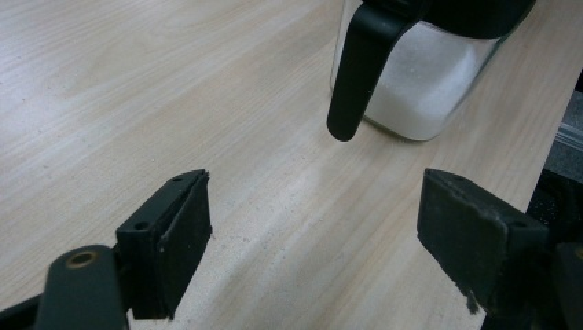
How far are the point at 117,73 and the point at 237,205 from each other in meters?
0.128

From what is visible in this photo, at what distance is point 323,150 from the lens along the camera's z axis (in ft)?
0.542

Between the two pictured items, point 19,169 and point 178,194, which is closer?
point 178,194

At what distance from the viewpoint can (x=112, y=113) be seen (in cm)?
17.4

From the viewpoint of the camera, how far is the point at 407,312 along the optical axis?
0.397 feet

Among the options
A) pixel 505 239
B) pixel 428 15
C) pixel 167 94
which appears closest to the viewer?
pixel 505 239

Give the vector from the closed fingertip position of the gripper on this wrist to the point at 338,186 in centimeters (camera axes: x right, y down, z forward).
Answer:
(1.5, 0.3, 4.0)

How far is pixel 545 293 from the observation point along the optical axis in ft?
0.197

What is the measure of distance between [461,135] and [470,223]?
0.121 meters

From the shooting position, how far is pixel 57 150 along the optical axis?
15.7cm

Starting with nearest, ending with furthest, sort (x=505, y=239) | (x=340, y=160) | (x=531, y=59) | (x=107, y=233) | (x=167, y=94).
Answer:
(x=505, y=239) → (x=107, y=233) → (x=340, y=160) → (x=167, y=94) → (x=531, y=59)

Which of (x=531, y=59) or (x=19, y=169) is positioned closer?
(x=19, y=169)

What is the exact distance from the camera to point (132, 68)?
19.7 centimetres

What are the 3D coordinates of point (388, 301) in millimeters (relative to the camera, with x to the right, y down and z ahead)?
(40, 56, 123)

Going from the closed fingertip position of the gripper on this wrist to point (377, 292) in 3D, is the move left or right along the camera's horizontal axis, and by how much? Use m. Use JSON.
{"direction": "right", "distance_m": 0.026}

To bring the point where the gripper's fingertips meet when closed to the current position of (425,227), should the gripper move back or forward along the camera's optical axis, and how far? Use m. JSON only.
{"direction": "back", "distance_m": 0.021}

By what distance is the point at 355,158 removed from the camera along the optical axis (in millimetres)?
163

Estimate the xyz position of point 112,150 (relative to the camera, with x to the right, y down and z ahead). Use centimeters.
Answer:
(-9.6, -0.8, 15.9)

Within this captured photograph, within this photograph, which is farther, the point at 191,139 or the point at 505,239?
the point at 191,139

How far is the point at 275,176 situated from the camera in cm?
15.5

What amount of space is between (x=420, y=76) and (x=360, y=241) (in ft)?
0.267

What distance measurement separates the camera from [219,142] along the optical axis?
6.51 inches

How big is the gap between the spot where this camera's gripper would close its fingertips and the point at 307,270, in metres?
0.041

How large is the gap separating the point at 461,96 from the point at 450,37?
0.041 m

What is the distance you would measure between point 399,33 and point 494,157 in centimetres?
10.7

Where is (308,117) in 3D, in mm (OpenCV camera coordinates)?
(10, -29, 178)

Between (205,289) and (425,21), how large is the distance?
0.454 ft
